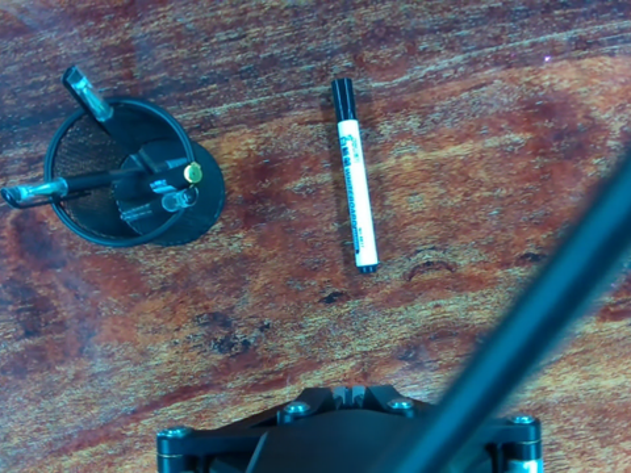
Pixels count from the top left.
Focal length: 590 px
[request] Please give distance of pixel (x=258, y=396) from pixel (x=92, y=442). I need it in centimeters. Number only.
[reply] 13.1
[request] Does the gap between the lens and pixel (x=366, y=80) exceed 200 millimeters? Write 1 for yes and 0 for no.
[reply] 1
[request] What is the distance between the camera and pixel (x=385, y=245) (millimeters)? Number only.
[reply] 449
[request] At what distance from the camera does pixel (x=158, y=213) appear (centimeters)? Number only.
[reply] 41.9
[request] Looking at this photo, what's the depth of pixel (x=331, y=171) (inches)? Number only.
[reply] 17.9
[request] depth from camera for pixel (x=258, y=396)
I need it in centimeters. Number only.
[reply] 45.3
